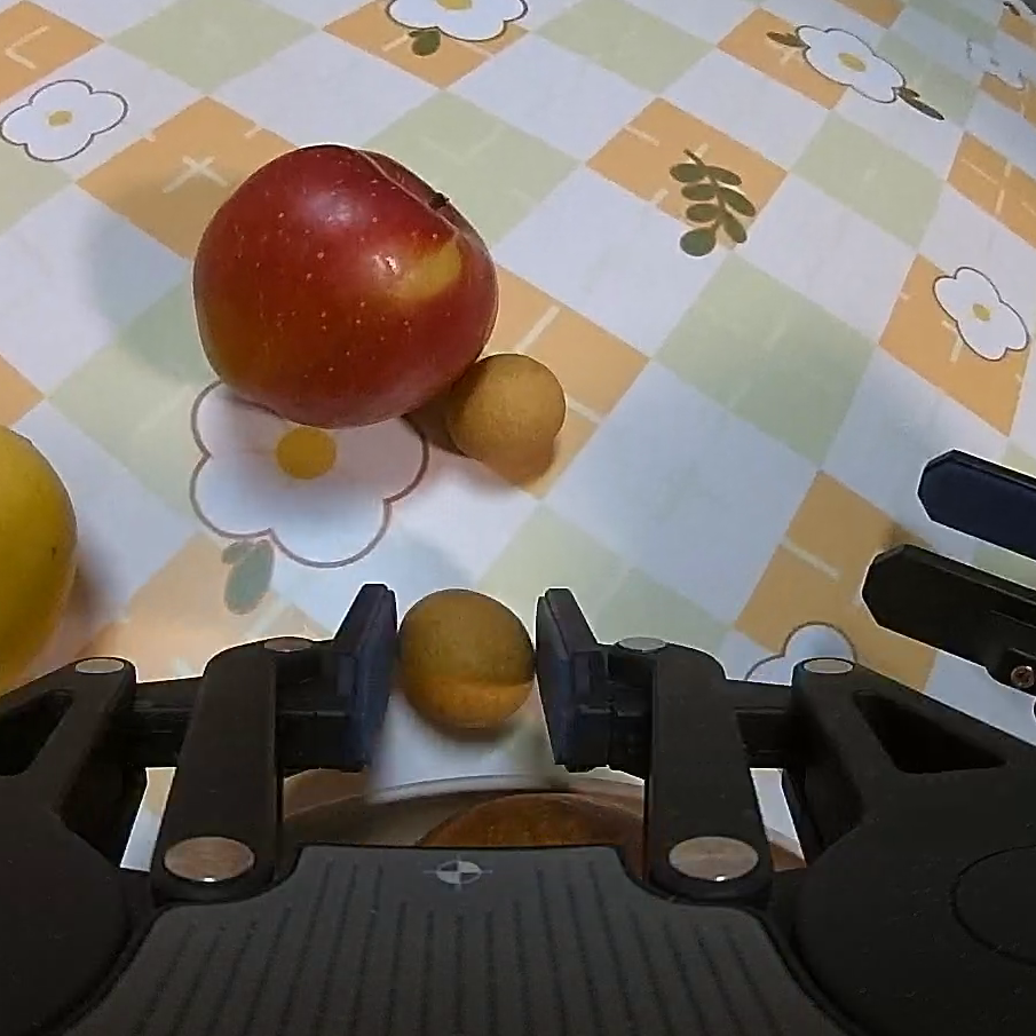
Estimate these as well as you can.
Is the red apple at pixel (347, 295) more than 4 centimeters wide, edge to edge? Yes
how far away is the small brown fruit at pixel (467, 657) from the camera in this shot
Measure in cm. The camera is 14.6 centimeters from the small brown fruit at pixel (467, 657).
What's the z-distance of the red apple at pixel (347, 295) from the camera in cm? Somewhere near 15.6 centimeters.
